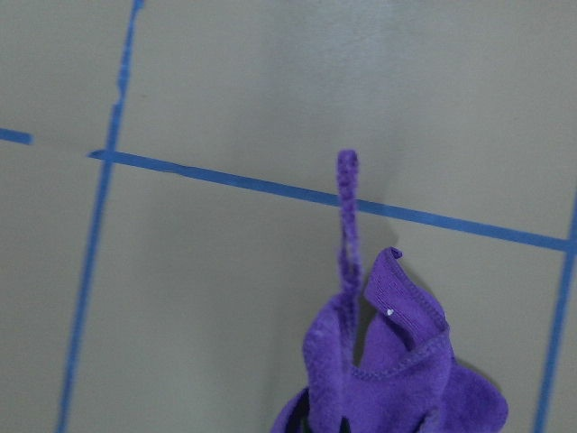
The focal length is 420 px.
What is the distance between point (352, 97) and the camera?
1.172 ft

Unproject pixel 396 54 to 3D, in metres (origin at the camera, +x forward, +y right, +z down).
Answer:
(0.356, 0.091, -0.137)

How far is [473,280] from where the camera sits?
0.35 m

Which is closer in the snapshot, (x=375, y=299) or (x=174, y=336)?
(x=375, y=299)

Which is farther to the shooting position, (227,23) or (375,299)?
(227,23)

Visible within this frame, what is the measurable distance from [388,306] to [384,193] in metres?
0.09

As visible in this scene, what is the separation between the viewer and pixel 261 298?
14.23 inches

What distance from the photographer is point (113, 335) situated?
1.207 ft

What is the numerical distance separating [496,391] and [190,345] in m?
0.26

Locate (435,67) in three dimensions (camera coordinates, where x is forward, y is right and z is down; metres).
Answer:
(0.354, 0.123, -0.126)

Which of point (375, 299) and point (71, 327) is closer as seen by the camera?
point (375, 299)

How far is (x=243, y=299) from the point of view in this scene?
0.36m

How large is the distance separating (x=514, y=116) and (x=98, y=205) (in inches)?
14.40

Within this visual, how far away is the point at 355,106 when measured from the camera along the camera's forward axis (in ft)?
1.17

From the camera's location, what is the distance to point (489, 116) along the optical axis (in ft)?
1.15

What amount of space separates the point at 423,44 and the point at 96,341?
384 mm

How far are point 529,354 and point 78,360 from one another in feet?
1.28

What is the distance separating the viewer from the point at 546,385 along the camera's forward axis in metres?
0.35

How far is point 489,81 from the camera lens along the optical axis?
1.154ft

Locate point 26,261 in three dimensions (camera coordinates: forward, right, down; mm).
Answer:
(372, -235, 41)

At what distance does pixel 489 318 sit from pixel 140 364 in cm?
30.5
